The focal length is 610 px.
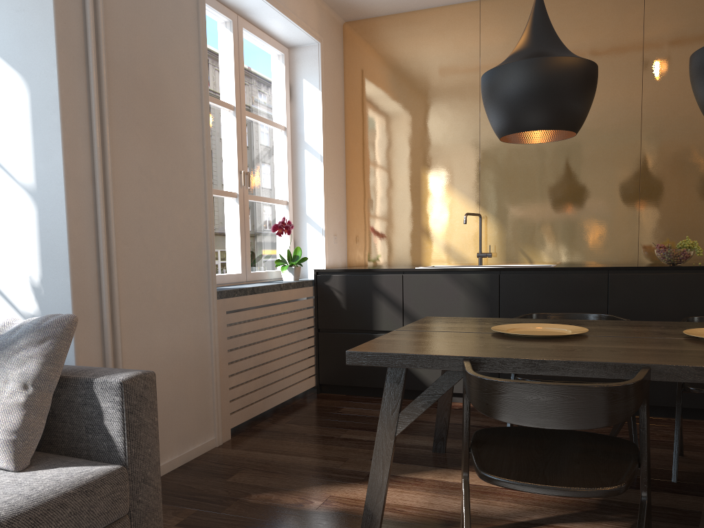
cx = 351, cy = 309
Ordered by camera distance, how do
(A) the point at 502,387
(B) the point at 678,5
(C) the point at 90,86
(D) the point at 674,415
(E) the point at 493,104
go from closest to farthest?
(A) the point at 502,387
(E) the point at 493,104
(C) the point at 90,86
(D) the point at 674,415
(B) the point at 678,5

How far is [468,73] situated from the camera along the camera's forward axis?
14.6 ft

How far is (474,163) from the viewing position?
177 inches

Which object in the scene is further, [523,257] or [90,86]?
[523,257]

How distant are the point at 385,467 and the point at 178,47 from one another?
2.15 meters

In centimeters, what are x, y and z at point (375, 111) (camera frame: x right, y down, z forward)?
(18, -154, 472)

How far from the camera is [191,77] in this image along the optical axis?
2.94m

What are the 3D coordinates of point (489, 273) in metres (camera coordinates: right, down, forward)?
(0.87, -0.23, 3.85)

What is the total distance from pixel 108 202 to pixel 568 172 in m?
3.14

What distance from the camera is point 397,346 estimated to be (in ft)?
6.73

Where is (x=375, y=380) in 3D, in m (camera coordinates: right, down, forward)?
(0.16, 0.49, 4.17)

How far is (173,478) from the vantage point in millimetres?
2744

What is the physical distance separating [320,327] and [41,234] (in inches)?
88.0

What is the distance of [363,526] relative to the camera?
202 cm

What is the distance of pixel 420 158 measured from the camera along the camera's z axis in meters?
4.62

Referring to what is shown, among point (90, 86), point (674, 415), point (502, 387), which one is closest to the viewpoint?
point (502, 387)

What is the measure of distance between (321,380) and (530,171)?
2112mm

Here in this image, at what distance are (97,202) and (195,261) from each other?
0.70m

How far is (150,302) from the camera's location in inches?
106

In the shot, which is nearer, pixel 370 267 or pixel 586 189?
pixel 586 189

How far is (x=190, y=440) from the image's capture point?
2985 mm

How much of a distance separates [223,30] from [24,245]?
25.1 m

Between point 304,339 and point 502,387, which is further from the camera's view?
point 304,339
